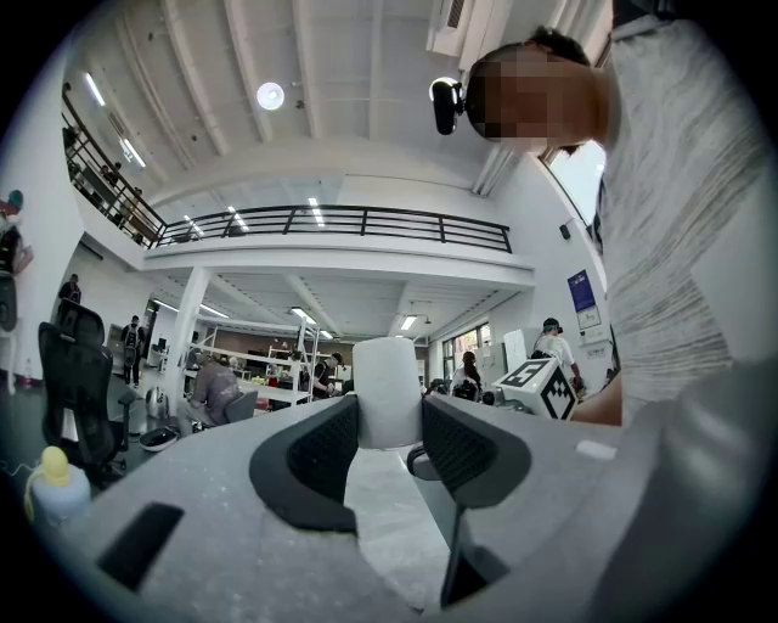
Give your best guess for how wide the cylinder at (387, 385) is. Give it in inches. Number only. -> 1.5
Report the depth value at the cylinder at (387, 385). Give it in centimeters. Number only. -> 10.7
